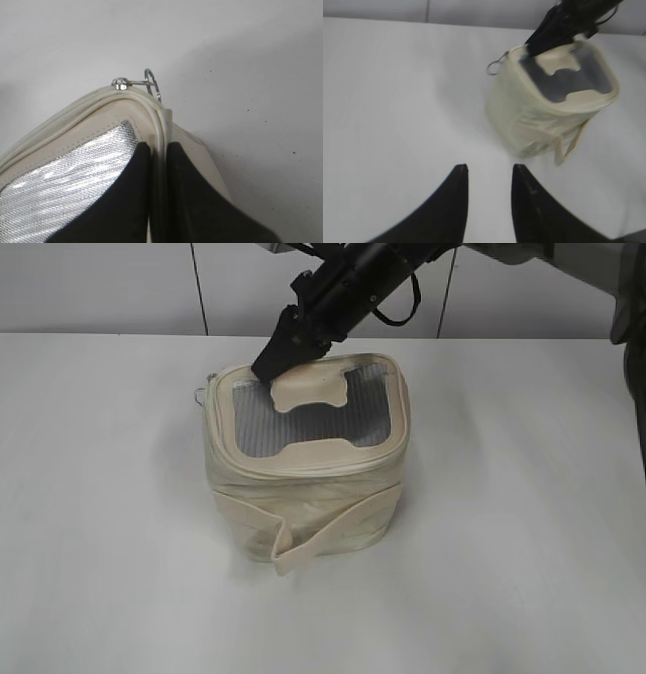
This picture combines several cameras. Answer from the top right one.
**Question:** Is the bag located at (545, 112) further left than the gripper is? Reply YES or NO.
**Answer:** NO.

**Question:** how far till the fingertips are even with the bag located at (545, 112)
Give it in centimeters.
**Answer:** 19.2 cm.

